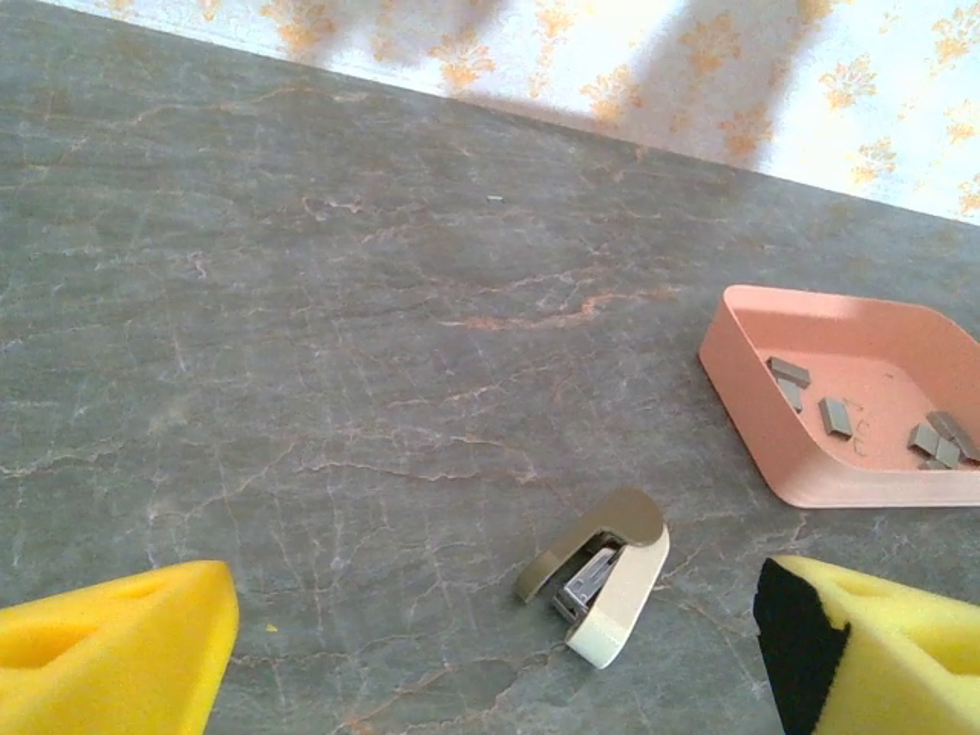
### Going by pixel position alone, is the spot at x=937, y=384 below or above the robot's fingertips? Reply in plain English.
The spot at x=937, y=384 appears above the robot's fingertips in the picture.

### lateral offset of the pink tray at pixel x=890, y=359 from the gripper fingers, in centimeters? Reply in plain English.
The sideways correction needed to align the end effector with the pink tray at pixel x=890, y=359 is 27.7 centimeters to the right.

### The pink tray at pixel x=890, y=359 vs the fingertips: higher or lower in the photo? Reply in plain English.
In the photo, the pink tray at pixel x=890, y=359 appears higher than the fingertips.

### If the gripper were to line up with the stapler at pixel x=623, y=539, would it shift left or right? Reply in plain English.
To line up with the stapler at pixel x=623, y=539, the gripper must shift right.

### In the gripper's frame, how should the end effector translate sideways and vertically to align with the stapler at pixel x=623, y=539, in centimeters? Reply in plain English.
The alignment correction needed for the stapler at pixel x=623, y=539 in the end effector's frame is 5.1 centimeters to the right and 8.8 centimeters down.

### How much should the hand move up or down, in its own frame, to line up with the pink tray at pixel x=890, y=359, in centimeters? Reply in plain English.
In the tool frame, the vertical correction needed to align with the pink tray at pixel x=890, y=359 is 10.2 centimeters down.

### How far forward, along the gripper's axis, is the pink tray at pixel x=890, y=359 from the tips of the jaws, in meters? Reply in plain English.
Projected onto the approach axis, the distance from the fingertips to the pink tray at pixel x=890, y=359 comes to 0.311 meters.

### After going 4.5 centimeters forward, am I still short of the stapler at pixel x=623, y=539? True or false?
true

